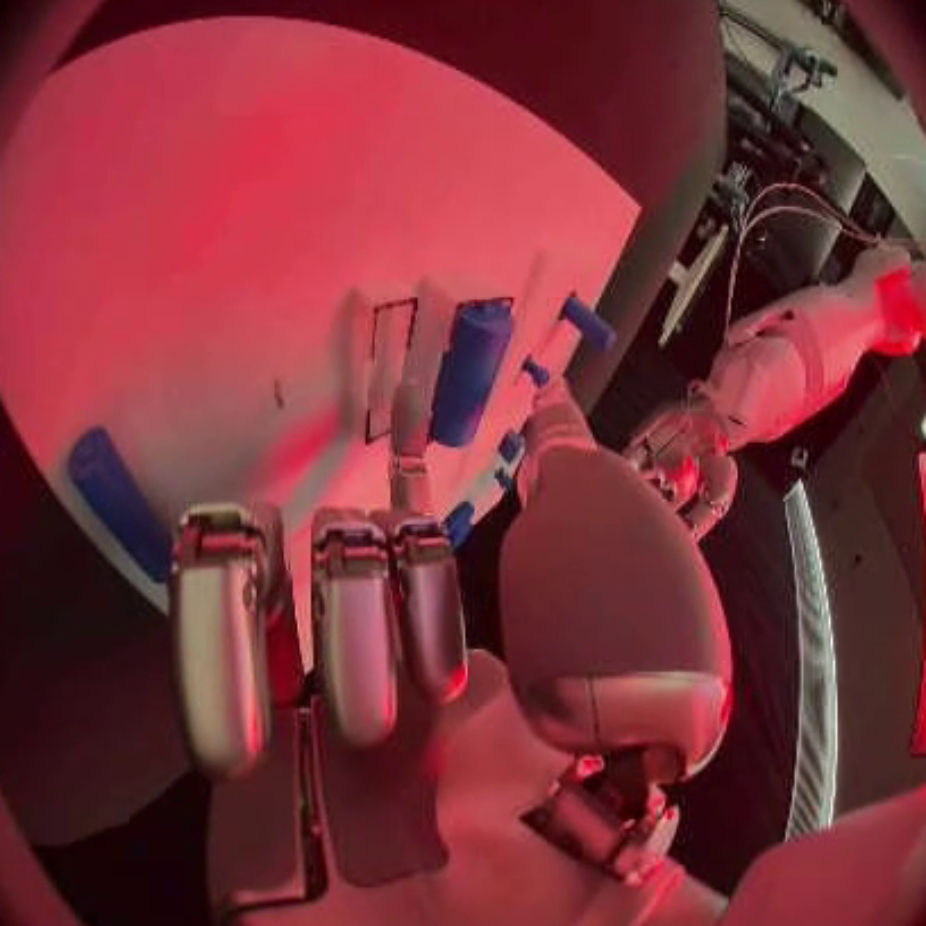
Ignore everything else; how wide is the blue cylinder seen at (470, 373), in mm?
Maybe 27 mm.
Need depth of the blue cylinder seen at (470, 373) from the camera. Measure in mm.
Depth: 134 mm.
